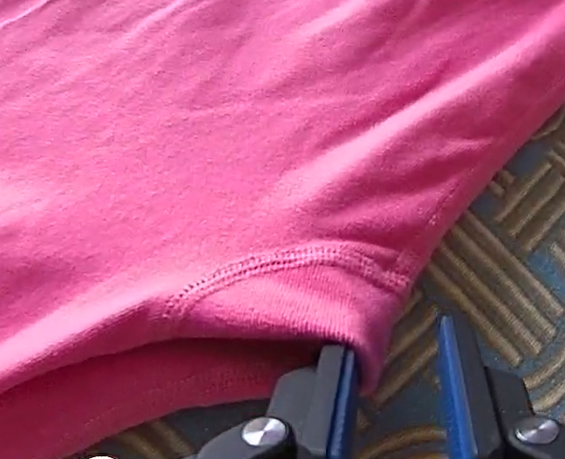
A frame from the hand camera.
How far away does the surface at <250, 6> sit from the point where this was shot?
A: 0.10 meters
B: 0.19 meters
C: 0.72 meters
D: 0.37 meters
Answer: B
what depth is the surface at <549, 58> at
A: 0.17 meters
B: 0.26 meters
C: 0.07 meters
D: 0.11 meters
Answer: A
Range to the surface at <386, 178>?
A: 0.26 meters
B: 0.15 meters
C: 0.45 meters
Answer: B
